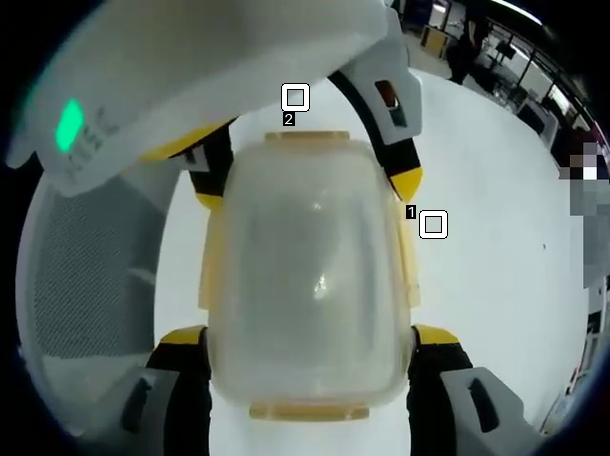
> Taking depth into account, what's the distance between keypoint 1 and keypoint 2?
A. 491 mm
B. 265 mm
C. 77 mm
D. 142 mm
B
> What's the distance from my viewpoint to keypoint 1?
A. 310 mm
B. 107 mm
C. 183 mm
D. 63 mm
C
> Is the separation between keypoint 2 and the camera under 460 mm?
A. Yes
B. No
A
